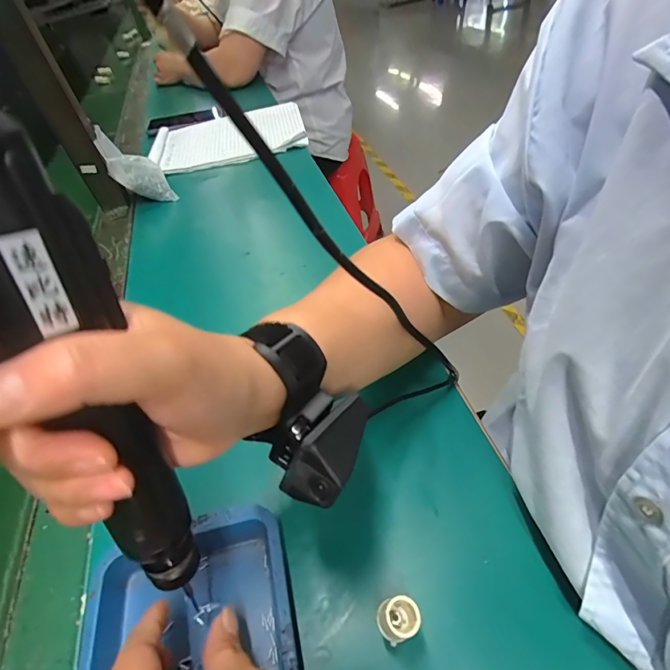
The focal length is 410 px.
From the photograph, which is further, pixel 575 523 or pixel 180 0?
pixel 180 0

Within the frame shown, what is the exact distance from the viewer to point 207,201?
0.662m

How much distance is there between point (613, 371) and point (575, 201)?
0.093m

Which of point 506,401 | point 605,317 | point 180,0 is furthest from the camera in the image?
point 180,0

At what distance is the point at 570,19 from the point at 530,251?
119 mm

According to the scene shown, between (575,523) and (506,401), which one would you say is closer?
(575,523)

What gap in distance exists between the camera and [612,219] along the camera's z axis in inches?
7.39

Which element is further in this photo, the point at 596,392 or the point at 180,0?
the point at 180,0

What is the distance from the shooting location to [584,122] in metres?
0.216

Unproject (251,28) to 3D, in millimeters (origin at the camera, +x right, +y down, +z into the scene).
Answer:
(-196, -718, 970)

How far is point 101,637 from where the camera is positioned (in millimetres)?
237

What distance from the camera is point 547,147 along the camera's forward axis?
0.213 metres

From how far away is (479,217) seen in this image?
273 mm

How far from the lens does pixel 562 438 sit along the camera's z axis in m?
0.220

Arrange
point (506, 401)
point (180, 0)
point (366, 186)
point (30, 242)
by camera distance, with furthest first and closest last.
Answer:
point (180, 0) > point (366, 186) > point (506, 401) > point (30, 242)

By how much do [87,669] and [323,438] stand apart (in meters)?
0.188

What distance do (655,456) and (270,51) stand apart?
118.1cm

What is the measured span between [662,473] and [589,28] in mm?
216

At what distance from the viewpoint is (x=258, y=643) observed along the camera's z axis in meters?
0.247

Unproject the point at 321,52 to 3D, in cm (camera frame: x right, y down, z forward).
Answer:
(-3.6, -75.2, 109.9)

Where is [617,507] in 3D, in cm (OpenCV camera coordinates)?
(13.5, 8.2, 19.7)

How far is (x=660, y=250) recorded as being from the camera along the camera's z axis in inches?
6.98
